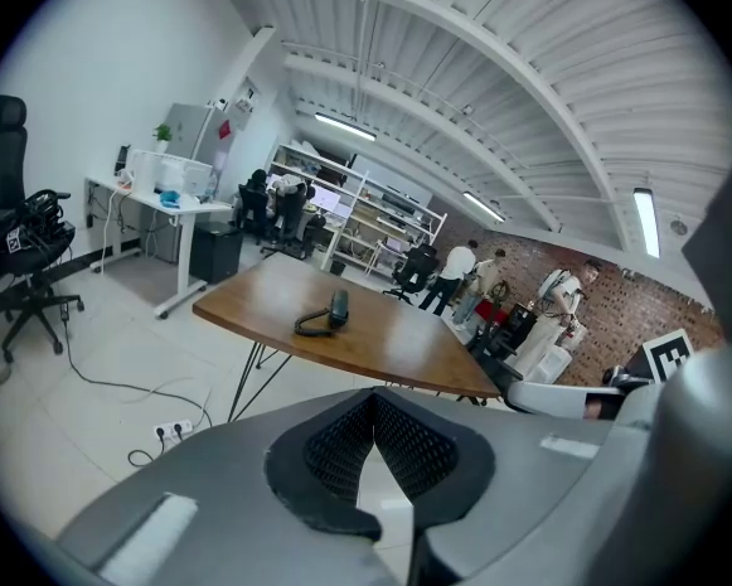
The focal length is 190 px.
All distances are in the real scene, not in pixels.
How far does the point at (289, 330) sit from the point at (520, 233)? About 459.7 centimetres, straight-line.
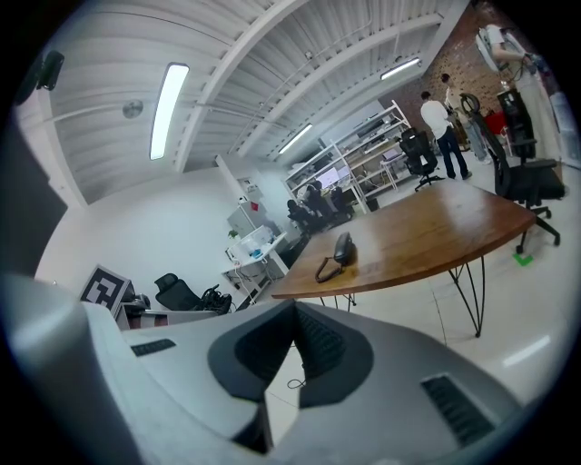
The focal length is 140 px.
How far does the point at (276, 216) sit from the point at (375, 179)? About 269.3 centimetres, straight-line.
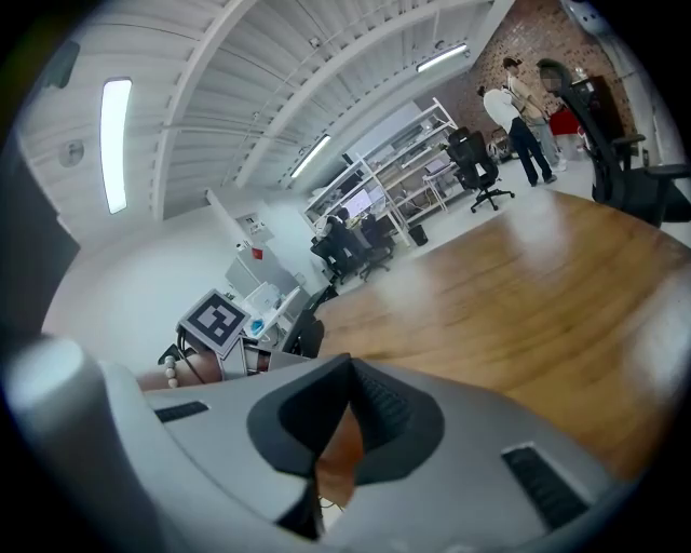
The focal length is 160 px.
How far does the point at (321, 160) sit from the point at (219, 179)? About 218.6 centimetres, straight-line.
